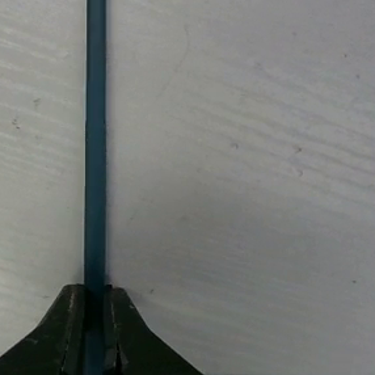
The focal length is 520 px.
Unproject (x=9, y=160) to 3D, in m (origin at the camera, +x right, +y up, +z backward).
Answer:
(-0.048, 0.007, -0.135)

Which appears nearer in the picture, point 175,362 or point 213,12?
point 175,362

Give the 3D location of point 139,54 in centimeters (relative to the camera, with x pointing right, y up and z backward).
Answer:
(-1.3, 3.4, -13.6)

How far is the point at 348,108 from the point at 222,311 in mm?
65

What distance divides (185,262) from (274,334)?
0.117 feet

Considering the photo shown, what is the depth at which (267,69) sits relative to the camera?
142 millimetres

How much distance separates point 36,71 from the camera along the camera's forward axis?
0.433 ft

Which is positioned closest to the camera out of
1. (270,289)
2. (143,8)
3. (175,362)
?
(175,362)

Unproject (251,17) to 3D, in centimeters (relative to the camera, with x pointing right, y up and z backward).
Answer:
(1.5, 4.3, -13.9)

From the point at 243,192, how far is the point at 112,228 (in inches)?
1.47

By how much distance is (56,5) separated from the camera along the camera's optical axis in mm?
130

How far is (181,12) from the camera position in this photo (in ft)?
0.444

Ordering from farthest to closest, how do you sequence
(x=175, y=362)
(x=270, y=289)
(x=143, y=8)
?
(x=270, y=289) → (x=143, y=8) → (x=175, y=362)

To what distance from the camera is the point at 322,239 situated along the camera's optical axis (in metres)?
0.153

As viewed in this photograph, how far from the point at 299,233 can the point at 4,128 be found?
8.7 centimetres

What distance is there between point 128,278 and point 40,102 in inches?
2.17

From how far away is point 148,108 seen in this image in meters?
0.139

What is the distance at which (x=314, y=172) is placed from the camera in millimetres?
149

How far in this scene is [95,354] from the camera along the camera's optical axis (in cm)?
14.5

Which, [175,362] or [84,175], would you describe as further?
[84,175]

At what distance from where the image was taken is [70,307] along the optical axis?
12.0cm

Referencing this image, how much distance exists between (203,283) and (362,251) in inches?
1.80

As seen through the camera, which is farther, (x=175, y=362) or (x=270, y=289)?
(x=270, y=289)
